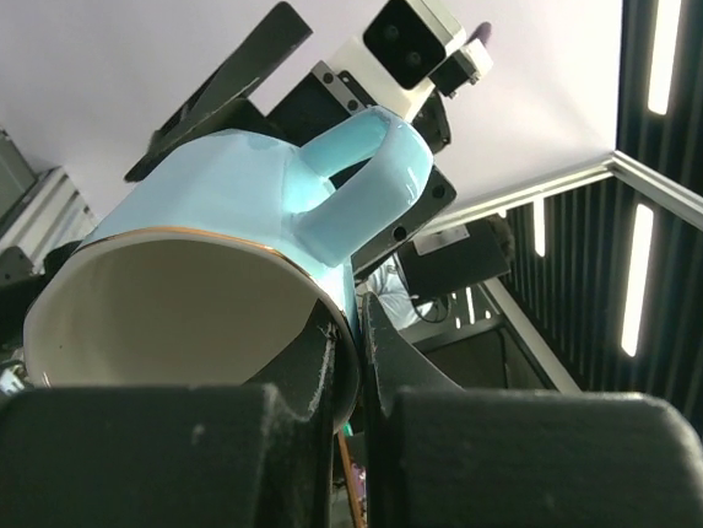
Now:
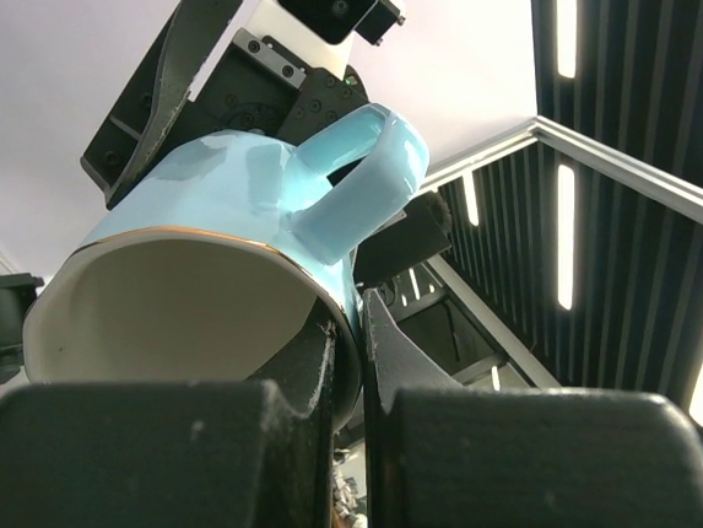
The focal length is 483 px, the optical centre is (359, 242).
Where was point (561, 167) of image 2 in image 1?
[639, 206]
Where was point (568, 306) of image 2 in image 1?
[632, 352]
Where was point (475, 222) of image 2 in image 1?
[541, 252]
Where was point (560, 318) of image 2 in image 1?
[621, 364]
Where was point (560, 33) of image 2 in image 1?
[654, 68]
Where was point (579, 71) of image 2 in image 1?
[671, 109]
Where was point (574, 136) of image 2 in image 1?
[653, 176]
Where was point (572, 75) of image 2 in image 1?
[663, 112]
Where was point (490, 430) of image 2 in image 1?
on the gripper
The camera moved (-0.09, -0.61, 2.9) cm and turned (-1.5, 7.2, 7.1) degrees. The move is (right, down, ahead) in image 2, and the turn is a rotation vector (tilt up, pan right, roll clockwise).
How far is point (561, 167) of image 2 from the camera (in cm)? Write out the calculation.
Match in image 1: (639, 206)
Lens distortion: small
With the camera's turn undone = (639, 206) rotated by (1.5, -7.2, -7.1) degrees = (557, 167)
Parallax in x = 557 - 561 = -4 px, too small to triangulate
Estimated depth ≈ 262.7 cm
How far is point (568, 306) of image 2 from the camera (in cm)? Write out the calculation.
Match in image 1: (632, 352)
Lens distortion: small
With the camera's turn undone = (632, 352) rotated by (1.5, -7.2, -7.1) degrees = (566, 304)
Parallax in x = 566 - 568 = -2 px, too small to triangulate
Estimated depth ≈ 313.6 cm
